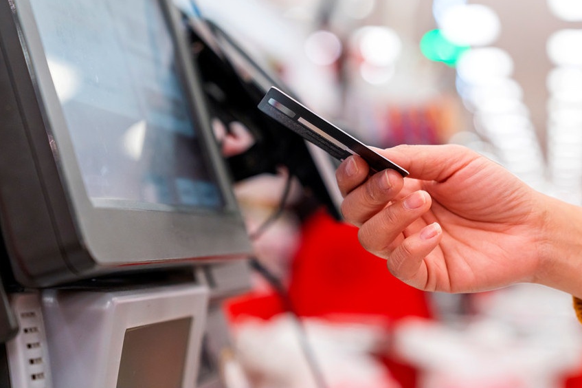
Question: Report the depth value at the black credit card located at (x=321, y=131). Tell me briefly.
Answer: Measured from the camera, the black credit card located at (x=321, y=131) is 18.2 in away.

